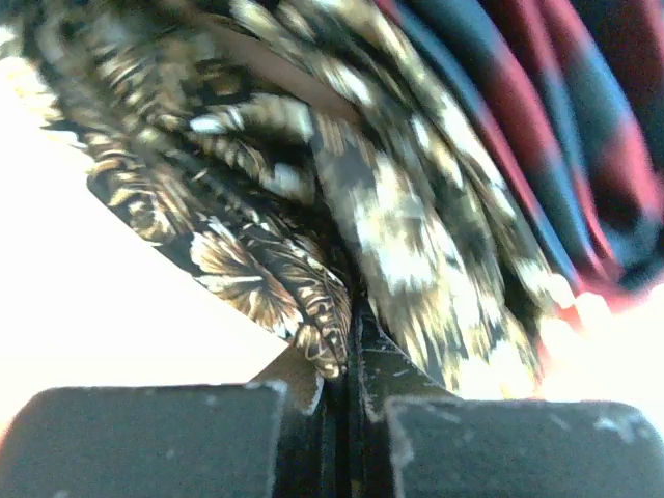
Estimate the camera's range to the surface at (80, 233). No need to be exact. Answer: Close to 5in.
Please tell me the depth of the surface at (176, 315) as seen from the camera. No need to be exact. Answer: It's about 6in away.
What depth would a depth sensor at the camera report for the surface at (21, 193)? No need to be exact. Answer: The depth is 5in.
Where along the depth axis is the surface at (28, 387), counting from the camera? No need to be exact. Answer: The depth is 6in.
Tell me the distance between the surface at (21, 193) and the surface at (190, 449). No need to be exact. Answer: Around 5in, point to point.
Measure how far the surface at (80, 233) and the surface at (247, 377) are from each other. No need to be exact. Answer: Roughly 3in.
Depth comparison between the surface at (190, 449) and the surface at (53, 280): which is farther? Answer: the surface at (53, 280)
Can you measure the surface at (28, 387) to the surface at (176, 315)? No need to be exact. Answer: Best guess: 2in.
